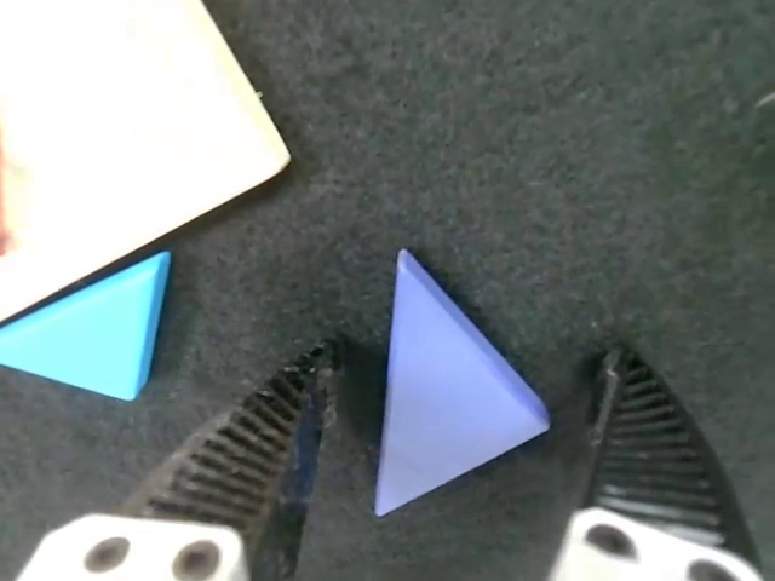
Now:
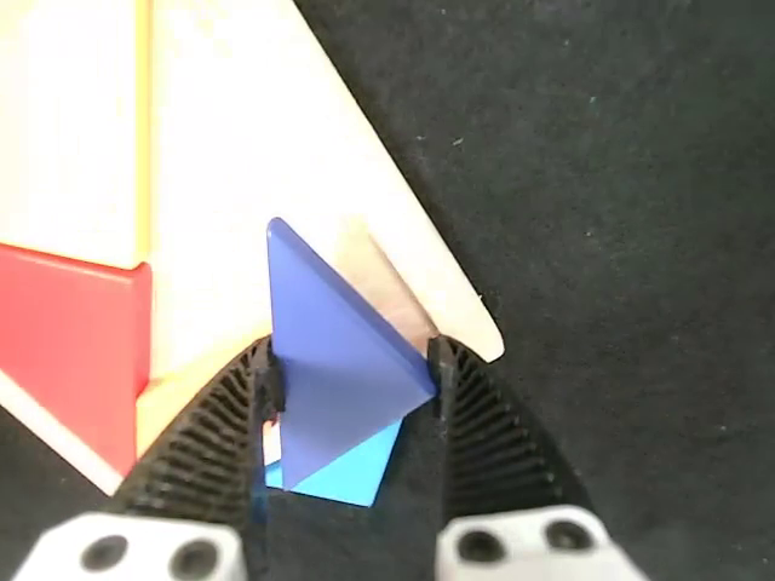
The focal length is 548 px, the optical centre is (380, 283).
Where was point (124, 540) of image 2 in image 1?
on the gripper
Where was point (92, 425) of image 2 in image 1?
out of view
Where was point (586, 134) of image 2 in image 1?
out of view
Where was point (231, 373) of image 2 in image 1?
on the gripper
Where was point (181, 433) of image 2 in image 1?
on the gripper
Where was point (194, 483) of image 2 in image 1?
on the gripper
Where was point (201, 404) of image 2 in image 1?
on the gripper
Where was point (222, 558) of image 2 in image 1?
on the gripper
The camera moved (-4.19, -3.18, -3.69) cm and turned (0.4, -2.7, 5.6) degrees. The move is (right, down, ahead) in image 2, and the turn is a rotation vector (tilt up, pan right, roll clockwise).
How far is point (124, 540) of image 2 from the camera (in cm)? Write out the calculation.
In image 1: it moves with the camera, so can't triangulate
Estimated depth: about 7.5 cm
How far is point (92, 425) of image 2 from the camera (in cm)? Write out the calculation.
In image 1: out of view, so can't triangulate
Estimated depth: about 14.8 cm
